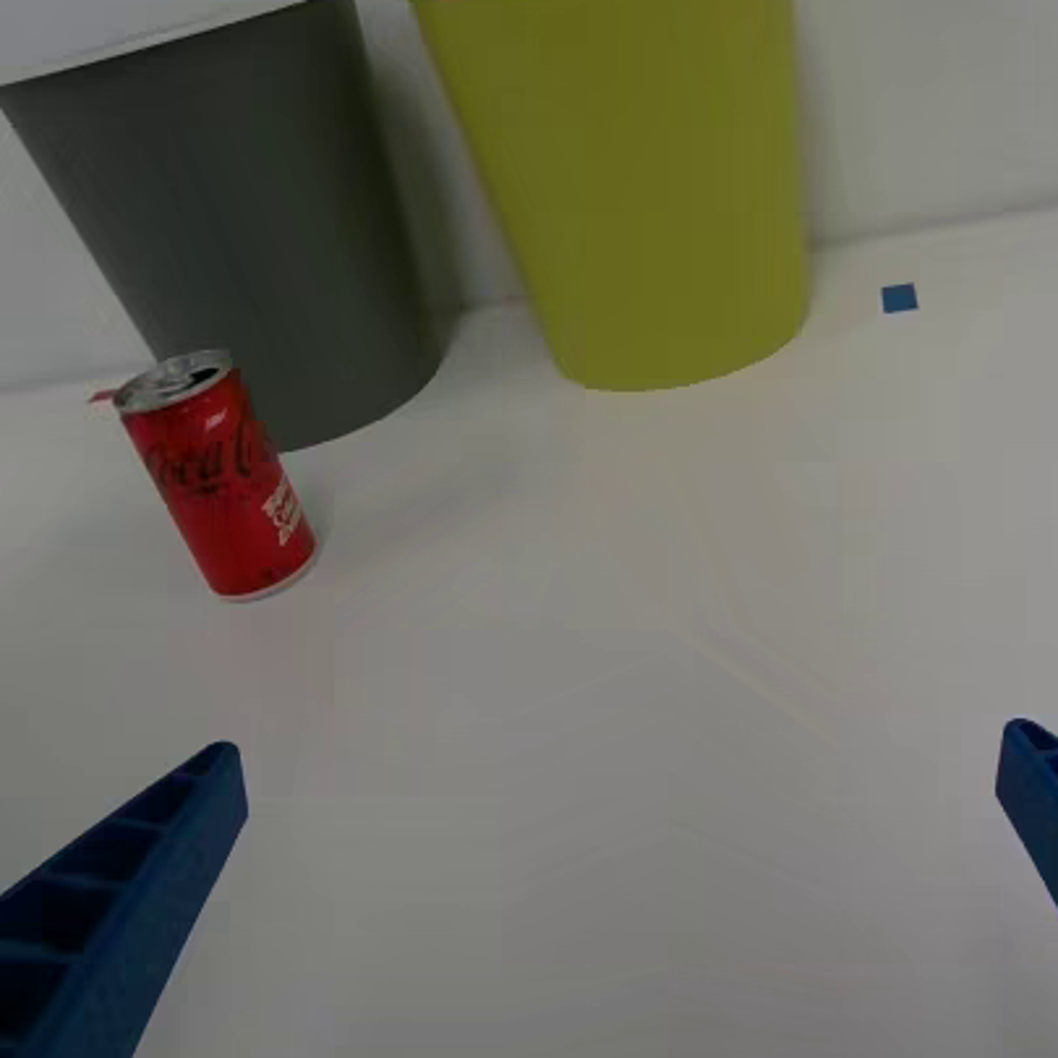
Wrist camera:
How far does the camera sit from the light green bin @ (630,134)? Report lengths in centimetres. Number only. 47.9
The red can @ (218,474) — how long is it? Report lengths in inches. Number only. 4.4
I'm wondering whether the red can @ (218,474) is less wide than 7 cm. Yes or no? yes
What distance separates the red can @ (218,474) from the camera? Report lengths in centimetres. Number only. 43.6
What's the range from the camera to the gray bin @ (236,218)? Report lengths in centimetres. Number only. 52.6
